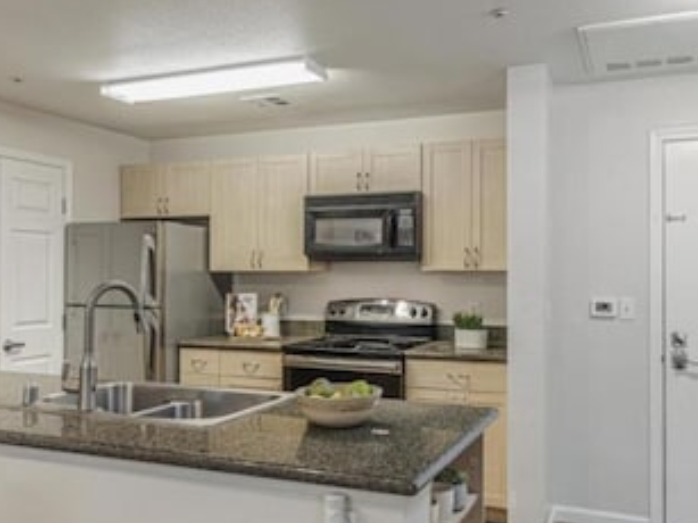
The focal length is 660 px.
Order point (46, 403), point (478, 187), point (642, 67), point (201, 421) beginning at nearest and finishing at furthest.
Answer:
point (201, 421) < point (46, 403) < point (642, 67) < point (478, 187)

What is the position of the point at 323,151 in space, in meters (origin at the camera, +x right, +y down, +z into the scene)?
(-0.16, -0.76, 4.61)

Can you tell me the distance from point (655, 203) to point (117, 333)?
10.9 ft

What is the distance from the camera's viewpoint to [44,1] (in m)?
2.58

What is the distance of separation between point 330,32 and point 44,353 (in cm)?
290

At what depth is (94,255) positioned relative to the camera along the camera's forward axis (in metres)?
4.41

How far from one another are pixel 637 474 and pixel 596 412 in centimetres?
37

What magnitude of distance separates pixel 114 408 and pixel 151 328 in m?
1.60

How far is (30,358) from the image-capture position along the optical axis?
4.27m

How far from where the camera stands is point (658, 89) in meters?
3.33

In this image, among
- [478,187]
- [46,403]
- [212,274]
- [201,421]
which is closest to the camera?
[201,421]

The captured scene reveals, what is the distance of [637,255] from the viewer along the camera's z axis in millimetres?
3374

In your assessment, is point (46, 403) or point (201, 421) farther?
point (46, 403)

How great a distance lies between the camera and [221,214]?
4.66 metres

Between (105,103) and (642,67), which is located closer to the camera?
(642,67)

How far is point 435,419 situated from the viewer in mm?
1944

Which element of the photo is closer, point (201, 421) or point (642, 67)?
point (201, 421)

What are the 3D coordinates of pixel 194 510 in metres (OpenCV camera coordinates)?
(-0.38, 0.62, 1.64)

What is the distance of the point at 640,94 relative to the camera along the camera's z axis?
3.36m

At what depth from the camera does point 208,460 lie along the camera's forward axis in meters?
1.58

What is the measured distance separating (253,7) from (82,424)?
1647mm

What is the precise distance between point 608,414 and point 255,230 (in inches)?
99.7

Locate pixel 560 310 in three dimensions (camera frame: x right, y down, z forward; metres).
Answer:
(1.16, 0.27, 3.52)
